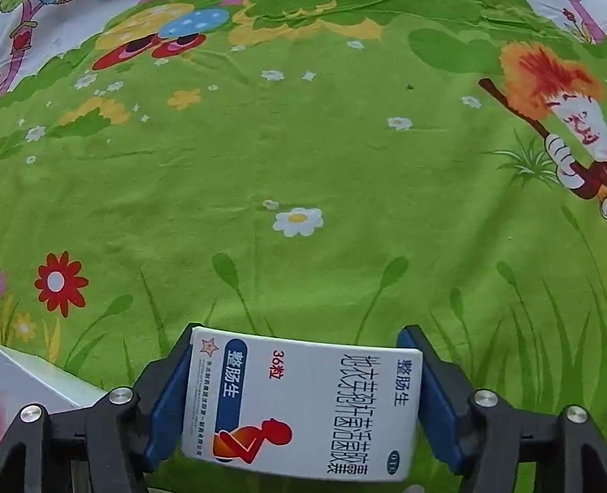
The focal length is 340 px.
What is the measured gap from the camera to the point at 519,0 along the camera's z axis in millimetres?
200

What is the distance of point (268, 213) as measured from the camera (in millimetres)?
147

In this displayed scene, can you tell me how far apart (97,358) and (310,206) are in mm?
120

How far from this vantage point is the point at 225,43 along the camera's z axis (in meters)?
0.192

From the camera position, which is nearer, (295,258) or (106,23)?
(295,258)

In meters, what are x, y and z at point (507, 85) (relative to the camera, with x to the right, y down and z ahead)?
(0.134, -0.104, 0.173)

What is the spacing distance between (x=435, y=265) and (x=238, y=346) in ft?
0.293

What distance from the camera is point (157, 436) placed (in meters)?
0.068

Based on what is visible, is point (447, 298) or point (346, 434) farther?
point (447, 298)

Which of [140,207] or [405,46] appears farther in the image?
[405,46]

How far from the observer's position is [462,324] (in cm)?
12.7

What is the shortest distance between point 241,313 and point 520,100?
20.6cm

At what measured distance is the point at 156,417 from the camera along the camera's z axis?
0.228 feet

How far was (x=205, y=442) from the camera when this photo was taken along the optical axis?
0.080m

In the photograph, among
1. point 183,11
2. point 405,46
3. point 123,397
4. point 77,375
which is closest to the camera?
point 123,397

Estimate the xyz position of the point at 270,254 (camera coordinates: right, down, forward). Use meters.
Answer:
(-0.014, 0.003, 0.141)

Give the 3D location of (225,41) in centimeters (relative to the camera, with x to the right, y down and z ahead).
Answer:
(-5.2, -13.7, 19.3)

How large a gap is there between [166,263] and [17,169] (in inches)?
6.08

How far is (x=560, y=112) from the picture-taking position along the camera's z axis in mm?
166

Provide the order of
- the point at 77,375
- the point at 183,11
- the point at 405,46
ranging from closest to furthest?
the point at 77,375
the point at 405,46
the point at 183,11

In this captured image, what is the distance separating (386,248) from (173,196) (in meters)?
0.101

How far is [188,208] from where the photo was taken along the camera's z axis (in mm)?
151

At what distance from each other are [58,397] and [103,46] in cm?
26.6
